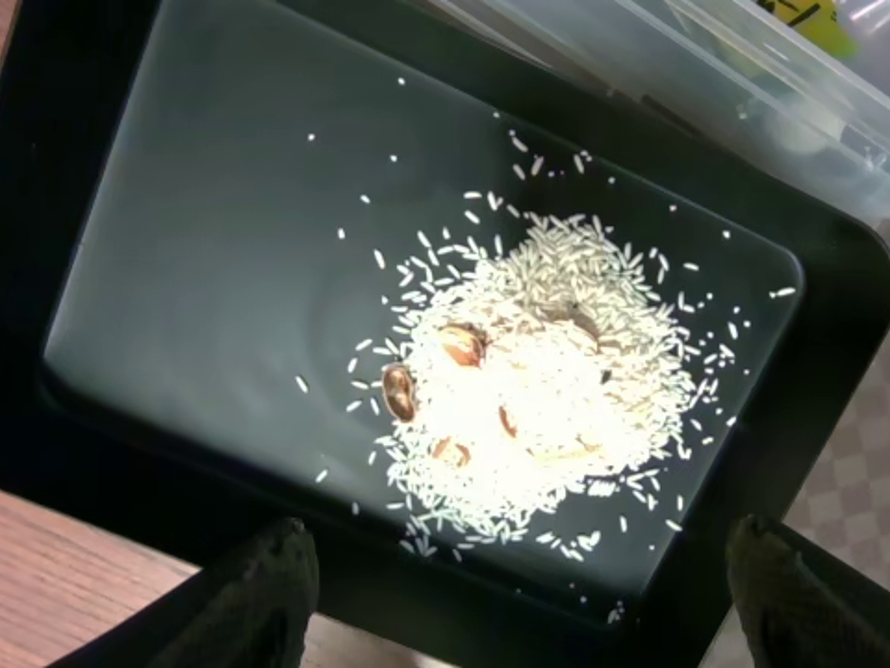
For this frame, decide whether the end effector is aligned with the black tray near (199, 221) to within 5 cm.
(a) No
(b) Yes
(a)
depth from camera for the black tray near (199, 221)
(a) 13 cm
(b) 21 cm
(b)
